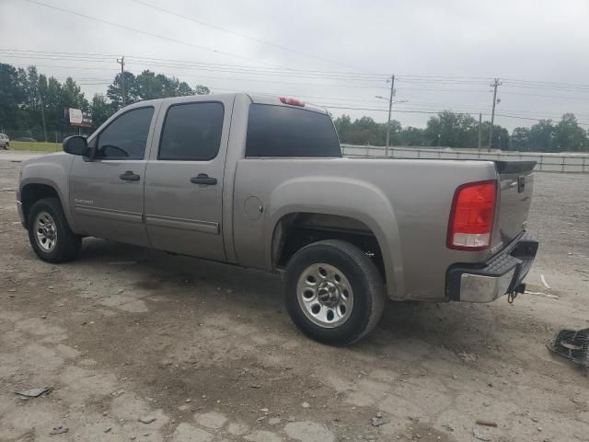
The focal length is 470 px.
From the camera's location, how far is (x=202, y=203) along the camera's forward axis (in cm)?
402

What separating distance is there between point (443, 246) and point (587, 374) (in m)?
1.38

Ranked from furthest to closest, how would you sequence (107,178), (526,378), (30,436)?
(107,178)
(526,378)
(30,436)

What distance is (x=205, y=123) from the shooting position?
4.21 metres

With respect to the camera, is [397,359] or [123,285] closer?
[397,359]

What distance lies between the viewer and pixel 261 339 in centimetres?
362

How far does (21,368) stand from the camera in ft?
10.1

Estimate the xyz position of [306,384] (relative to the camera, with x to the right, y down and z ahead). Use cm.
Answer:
(7, 103, 297)

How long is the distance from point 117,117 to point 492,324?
165 inches

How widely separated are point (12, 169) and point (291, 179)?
18.8m

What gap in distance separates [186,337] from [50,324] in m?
1.15

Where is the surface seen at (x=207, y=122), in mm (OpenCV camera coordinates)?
(-776, -874, 4199)

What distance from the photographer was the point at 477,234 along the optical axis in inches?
114

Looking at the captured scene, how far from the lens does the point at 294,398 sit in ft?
9.24

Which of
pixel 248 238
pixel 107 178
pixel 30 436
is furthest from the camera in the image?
pixel 107 178

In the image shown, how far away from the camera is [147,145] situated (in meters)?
4.55

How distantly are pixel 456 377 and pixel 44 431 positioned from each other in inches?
97.7

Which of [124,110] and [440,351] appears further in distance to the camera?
[124,110]

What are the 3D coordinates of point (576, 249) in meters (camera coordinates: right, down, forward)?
(4.25, 0.42, 7.09)

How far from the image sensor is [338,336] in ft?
11.2

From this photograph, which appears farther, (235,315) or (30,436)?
(235,315)

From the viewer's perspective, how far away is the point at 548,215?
412 inches

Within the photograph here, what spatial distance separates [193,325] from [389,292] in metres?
1.64
